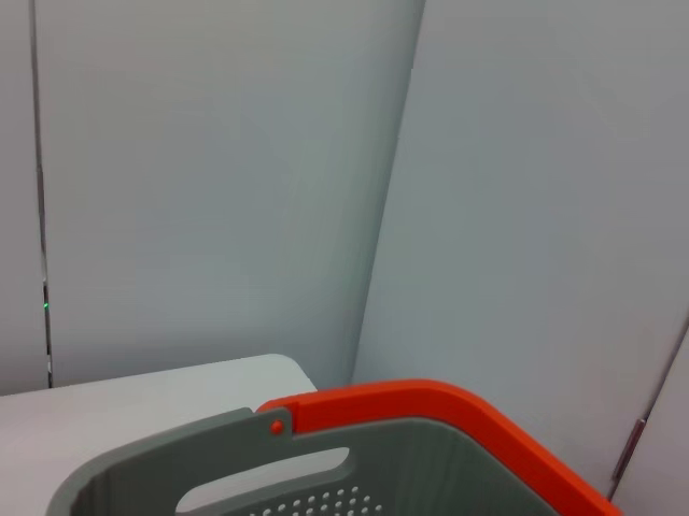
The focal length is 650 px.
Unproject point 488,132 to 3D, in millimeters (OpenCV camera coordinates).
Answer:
(122, -115, 582)

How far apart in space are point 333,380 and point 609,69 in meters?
0.52

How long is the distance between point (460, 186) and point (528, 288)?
0.416ft

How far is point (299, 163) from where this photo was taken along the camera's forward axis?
0.68 metres

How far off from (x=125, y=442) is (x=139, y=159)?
10.26 inches

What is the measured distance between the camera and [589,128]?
1.588ft

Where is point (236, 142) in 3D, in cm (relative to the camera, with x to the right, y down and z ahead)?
(-11.3, -11.8, 64.4)

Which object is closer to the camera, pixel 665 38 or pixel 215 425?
pixel 215 425

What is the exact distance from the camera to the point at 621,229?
1.510 ft

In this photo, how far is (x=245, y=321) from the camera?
748 mm

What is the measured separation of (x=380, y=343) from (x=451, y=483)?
35.7 centimetres

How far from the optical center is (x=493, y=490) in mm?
400

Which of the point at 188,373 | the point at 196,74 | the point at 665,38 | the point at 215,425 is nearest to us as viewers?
the point at 215,425

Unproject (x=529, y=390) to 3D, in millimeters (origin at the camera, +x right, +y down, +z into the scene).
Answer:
(150, 110, 555)

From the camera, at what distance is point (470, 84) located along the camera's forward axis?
60.0 cm

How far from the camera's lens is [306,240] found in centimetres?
73.1

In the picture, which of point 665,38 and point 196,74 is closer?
point 665,38

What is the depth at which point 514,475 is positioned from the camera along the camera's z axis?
1.261ft

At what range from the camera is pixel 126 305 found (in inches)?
26.65

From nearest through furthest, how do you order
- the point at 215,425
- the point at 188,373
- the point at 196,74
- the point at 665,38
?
the point at 215,425 < the point at 665,38 < the point at 196,74 < the point at 188,373

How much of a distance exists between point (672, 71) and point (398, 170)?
1.088ft

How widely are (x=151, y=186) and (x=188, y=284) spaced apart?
0.390ft
